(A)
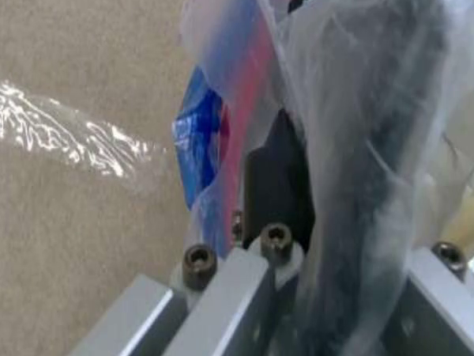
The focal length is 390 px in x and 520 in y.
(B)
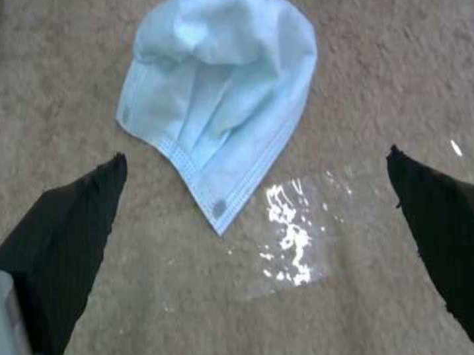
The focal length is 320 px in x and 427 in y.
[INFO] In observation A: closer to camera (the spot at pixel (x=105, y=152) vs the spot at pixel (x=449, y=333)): the spot at pixel (x=449, y=333)
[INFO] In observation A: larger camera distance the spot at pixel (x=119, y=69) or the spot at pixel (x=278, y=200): the spot at pixel (x=119, y=69)
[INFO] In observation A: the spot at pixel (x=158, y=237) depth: 42 centimetres
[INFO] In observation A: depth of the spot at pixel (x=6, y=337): 38 centimetres
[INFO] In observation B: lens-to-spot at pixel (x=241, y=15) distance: 15 centimetres
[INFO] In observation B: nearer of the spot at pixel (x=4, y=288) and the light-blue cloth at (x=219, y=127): the spot at pixel (x=4, y=288)
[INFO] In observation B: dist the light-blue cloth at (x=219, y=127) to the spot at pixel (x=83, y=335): 11 centimetres
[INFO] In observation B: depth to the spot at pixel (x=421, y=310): 16 centimetres
